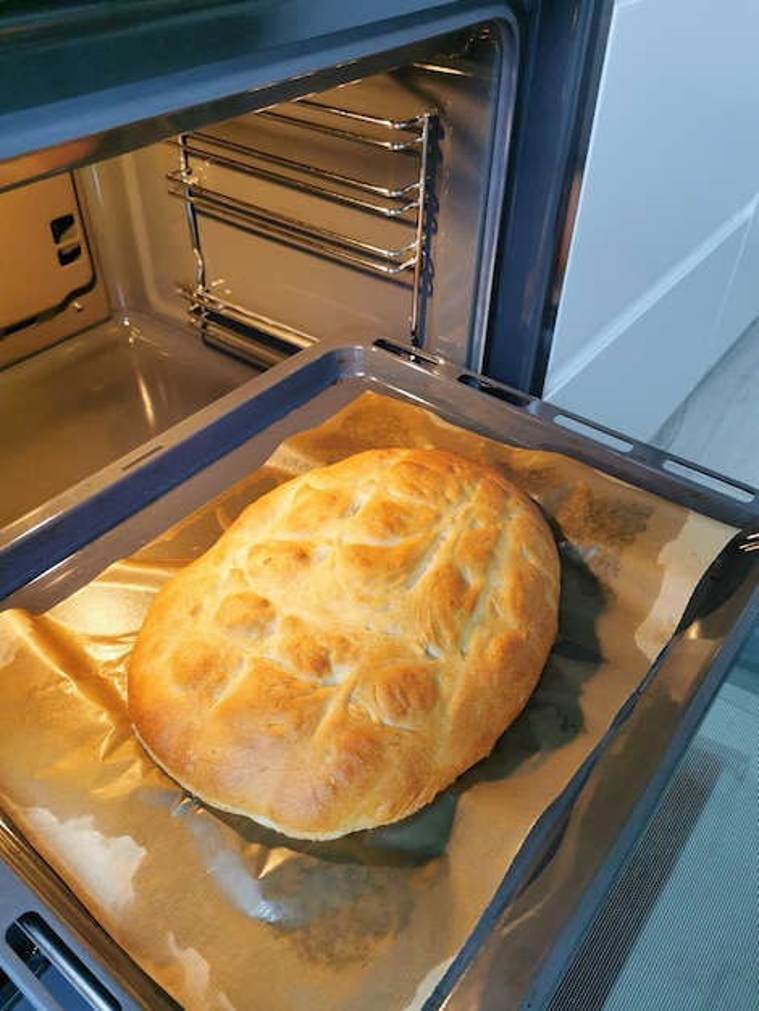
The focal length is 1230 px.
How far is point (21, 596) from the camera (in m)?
0.90
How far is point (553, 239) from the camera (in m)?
1.01
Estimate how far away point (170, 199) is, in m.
1.23
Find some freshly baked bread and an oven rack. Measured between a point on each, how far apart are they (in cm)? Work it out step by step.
Freshly baked bread: pixel (349, 643), depth ≈ 82.4 cm
Oven rack: pixel (309, 202), depth ≈ 111.4 cm
Gap across the image ≈ 36.8 cm
Depth gap = 111.4 - 82.4 = 29.0 cm
Total distance = sqrt(gap across the image^2 + depth gap^2) = sqrt(36.8^2 + 29.0^2) = 46.9 cm
